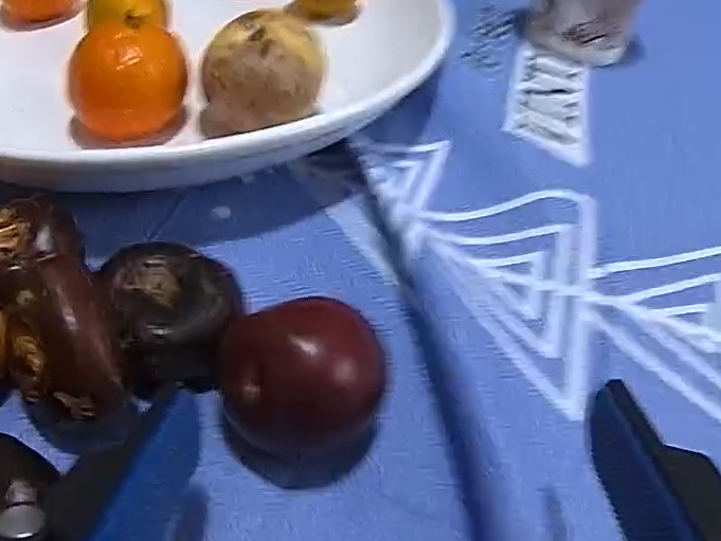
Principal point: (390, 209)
x, y, z in metres of the maroon ball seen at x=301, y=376 relative to the camera (x right, y down, z forward)?
Answer:
-0.020, 0.033, 0.136
